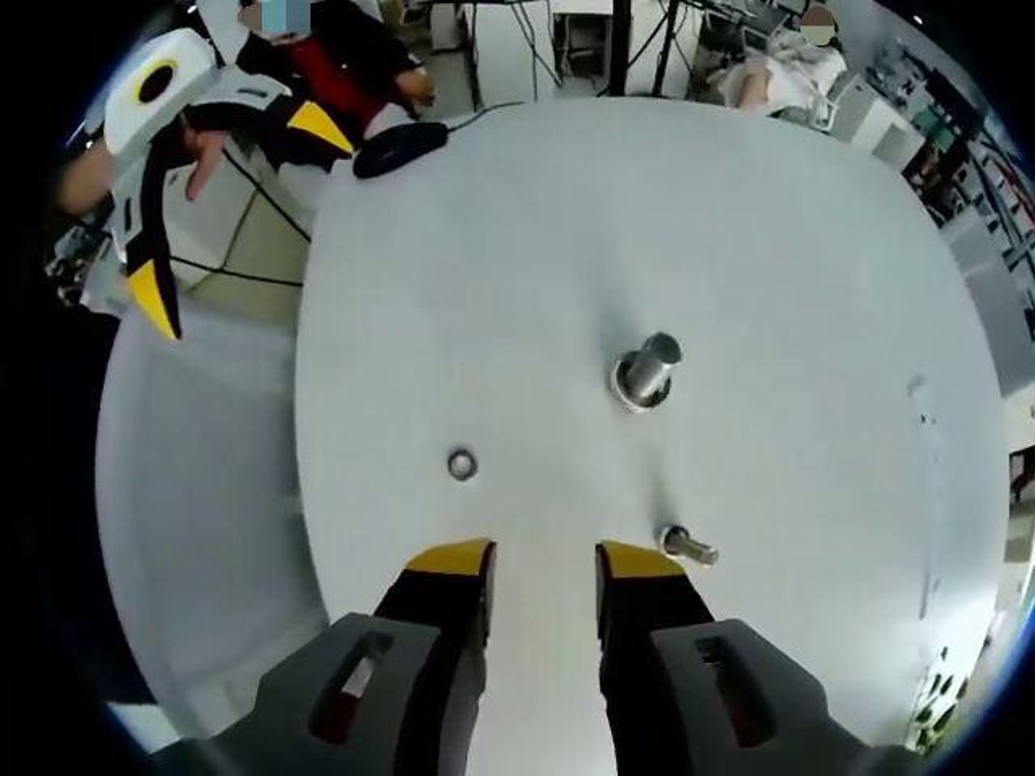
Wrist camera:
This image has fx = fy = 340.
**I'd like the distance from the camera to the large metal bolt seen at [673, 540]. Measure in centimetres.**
Approximately 17.2 cm.

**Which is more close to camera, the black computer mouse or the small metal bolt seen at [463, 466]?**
The small metal bolt.

